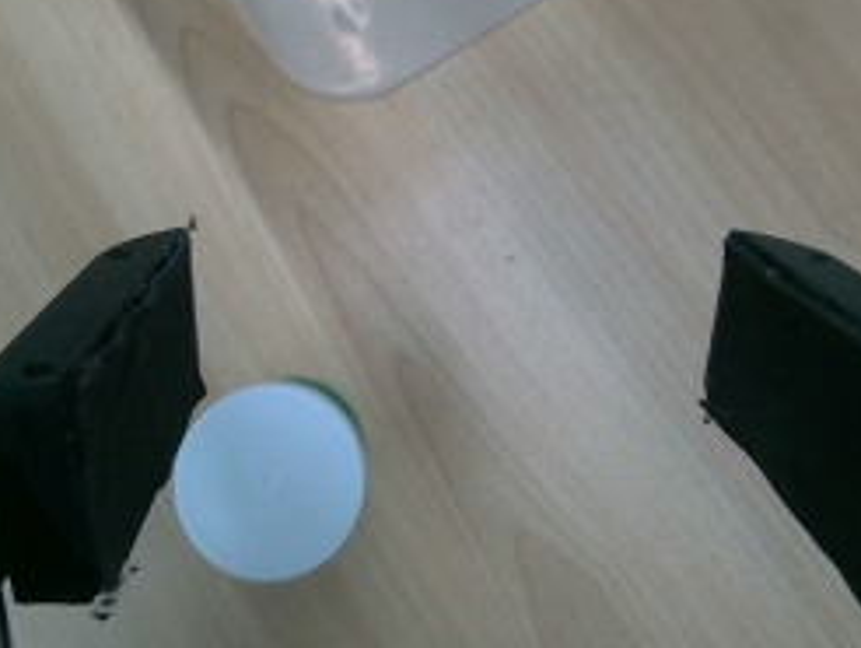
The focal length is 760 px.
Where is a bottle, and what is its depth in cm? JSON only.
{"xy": [271, 478], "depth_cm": 15.8}
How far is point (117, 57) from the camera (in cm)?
22.8
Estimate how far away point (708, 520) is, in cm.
21.0
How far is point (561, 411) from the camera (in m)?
0.214
